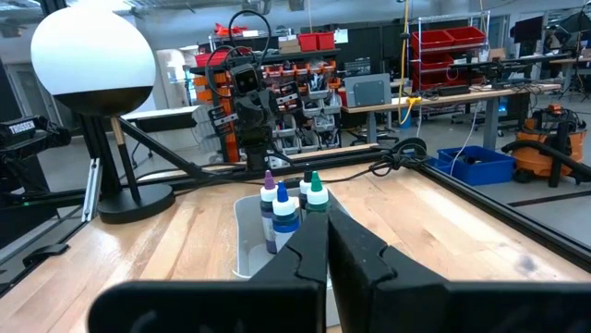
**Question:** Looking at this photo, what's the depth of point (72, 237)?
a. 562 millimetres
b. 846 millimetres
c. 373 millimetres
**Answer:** a.

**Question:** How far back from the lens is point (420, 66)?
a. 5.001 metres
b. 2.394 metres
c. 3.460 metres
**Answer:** c.

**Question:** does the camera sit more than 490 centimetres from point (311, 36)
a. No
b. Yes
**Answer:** a.

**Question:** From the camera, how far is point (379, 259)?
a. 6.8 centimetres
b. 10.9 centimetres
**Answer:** a.

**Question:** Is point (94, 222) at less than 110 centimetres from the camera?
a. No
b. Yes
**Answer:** b.

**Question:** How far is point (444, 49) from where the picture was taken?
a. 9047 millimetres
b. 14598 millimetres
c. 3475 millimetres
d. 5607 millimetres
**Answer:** c.

